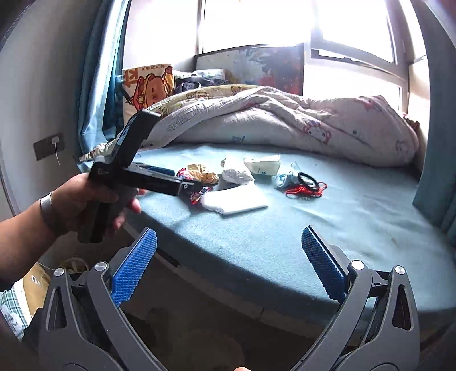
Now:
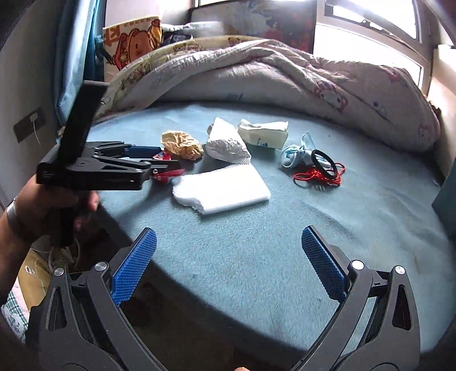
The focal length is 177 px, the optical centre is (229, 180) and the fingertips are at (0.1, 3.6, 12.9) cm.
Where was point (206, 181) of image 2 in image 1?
[224, 195]
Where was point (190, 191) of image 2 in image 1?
[213, 201]
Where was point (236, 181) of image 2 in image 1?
[244, 195]
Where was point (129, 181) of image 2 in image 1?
[170, 188]
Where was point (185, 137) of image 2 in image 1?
[205, 168]
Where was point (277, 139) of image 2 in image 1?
[272, 168]
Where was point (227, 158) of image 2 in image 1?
[237, 181]
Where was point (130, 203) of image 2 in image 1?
[167, 209]
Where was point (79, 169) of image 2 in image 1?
[133, 170]
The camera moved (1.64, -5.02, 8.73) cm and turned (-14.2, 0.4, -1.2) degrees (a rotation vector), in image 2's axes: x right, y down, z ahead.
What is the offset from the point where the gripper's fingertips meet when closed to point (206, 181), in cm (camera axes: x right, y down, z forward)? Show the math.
Same point in image 1: (224, 195)
Lens distortion: small
Without the rotation = (224, 195) rotated by (14.2, -0.4, 1.2) degrees = (223, 151)
Parallax in y = 151 - 181 = -30 px
Pixels from centre = 151 - 180 = -29 px
Depth = (focal length * move down - pixels from centre * move ahead) / parallax = (177 * (-5.02) - (-29) * 8.73) / (-30) = (-888.54 - (-253.17)) / (-30) = -635.37 / (-30) = 21.2 cm
Right of the camera = (x - centre x) * depth / focal length = (206 - 229) * 21.2 / 177 = -2.8 cm
Down from the camera = (y - centre y) * depth / focal length = (181 - 180) * 21.2 / 177 = 0.1 cm
From the fingertips = (right, down, depth) - fingertips = (-2.8, 0.1, 21.2) - (0.1, 3.6, 12.9) = (-2.9, -3.5, 8.3) cm
Would the fingertips close on that exact spot? no
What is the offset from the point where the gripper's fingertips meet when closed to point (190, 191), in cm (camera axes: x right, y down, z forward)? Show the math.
Same point in image 1: (213, 201)
Lens distortion: small
Without the rotation = (213, 201) rotated by (14.2, -0.4, 1.2) degrees = (212, 157)
Parallax in y = 157 - 191 = -34 px
Pixels from centre = 157 - 180 = -23 px
Depth = (focal length * move down - pixels from centre * move ahead) / parallax = (177 * (-5.02) - (-23) * 8.73) / (-34) = (-888.54 - (-200.79)) / (-34) = -687.75 / (-34) = 20.2 cm
Right of the camera = (x - centre x) * depth / focal length = (190 - 229) * 20.2 / 177 = -4.5 cm
Down from the camera = (y - centre y) * depth / focal length = (191 - 180) * 20.2 / 177 = 1.3 cm
From the fingertips = (right, down, depth) - fingertips = (-4.5, 1.3, 20.2) - (0.1, 3.6, 12.9) = (-4.6, -2.3, 7.3) cm
Would the fingertips close on that exact spot? no
